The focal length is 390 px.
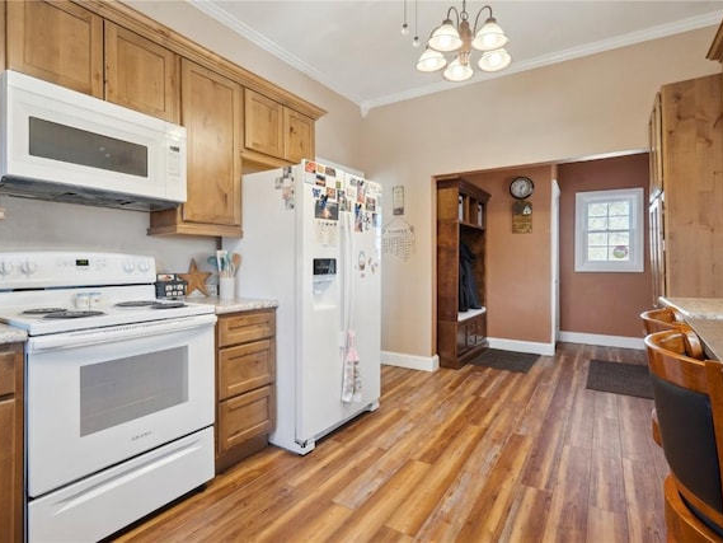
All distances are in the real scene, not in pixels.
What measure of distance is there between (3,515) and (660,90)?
13.6 feet

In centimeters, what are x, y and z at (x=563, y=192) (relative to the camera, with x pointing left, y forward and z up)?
(-285, 552, 111)

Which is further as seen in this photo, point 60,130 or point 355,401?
point 355,401

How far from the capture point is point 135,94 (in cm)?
201

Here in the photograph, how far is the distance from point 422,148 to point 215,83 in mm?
2235

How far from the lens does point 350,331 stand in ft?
8.52

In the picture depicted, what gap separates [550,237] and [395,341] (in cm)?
233

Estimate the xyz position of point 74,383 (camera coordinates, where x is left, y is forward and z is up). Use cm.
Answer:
(109, 147, -43)

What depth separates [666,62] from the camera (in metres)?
2.90

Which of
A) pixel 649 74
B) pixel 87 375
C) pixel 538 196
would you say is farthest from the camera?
pixel 538 196

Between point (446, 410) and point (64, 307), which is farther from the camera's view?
point (446, 410)

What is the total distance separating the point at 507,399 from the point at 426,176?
226 cm

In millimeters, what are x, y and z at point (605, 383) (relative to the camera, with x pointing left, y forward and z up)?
(-2285, 3658, -1048)

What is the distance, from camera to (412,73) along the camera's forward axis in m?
3.66

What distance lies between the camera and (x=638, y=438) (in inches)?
99.3

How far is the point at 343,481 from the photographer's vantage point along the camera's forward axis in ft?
6.68

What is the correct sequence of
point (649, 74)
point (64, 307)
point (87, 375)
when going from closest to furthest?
1. point (87, 375)
2. point (64, 307)
3. point (649, 74)

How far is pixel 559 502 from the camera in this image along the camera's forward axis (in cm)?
185

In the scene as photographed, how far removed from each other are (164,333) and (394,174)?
3053 mm

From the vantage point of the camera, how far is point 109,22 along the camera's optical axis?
190cm

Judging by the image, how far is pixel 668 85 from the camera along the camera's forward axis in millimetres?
2461

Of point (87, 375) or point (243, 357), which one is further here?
point (243, 357)

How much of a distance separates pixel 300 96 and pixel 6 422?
10.2 ft
